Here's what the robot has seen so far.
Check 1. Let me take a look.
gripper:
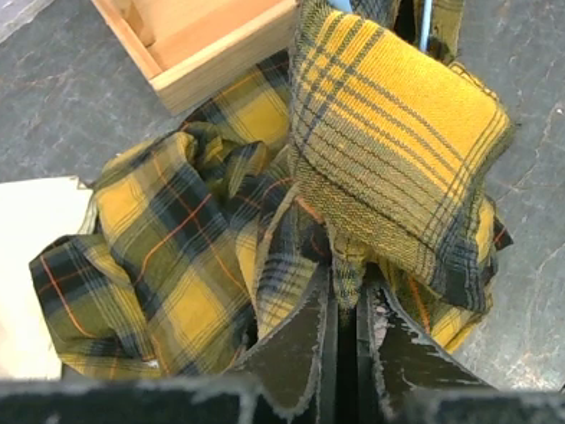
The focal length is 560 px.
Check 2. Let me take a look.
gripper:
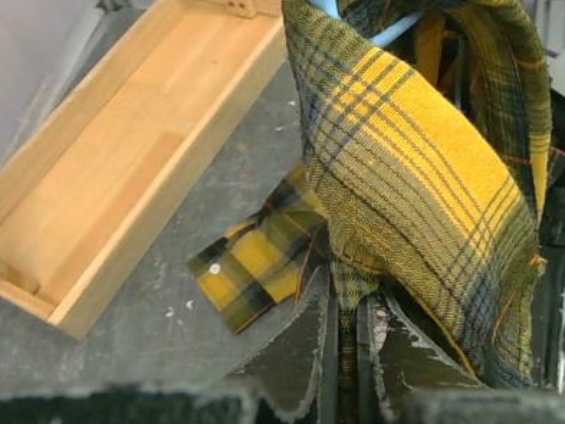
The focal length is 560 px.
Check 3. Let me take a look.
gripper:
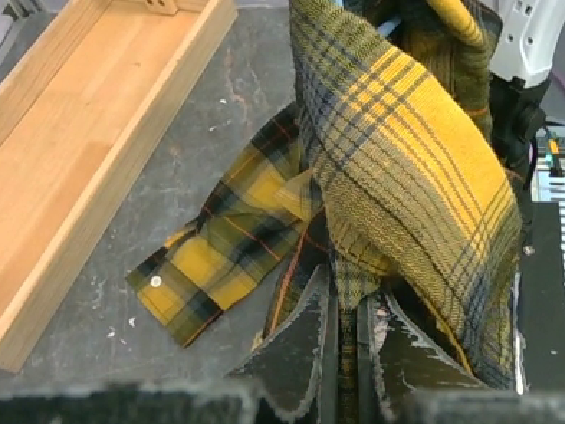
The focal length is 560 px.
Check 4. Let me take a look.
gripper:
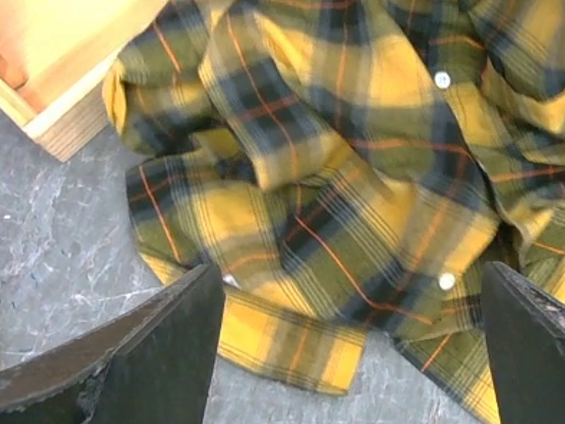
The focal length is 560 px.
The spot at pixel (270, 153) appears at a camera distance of 16 in.
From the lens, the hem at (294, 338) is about 18 in away.
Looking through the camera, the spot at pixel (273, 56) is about 16 in away.
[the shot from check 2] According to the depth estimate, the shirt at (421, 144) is 4 in from the camera.
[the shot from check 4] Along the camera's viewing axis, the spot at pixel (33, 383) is 3 in out.
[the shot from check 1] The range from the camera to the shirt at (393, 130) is 4 in.
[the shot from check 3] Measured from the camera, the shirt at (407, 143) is 4 in away.
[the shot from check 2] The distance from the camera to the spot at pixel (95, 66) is 34 in.
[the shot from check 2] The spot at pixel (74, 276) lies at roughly 29 in from the camera.
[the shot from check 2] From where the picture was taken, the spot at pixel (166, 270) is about 28 in away.
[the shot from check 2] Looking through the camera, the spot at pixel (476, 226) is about 5 in away.
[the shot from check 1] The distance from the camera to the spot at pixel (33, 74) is 26 in.
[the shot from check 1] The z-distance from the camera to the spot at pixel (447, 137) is 4 in.
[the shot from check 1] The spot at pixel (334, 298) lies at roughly 5 in from the camera.
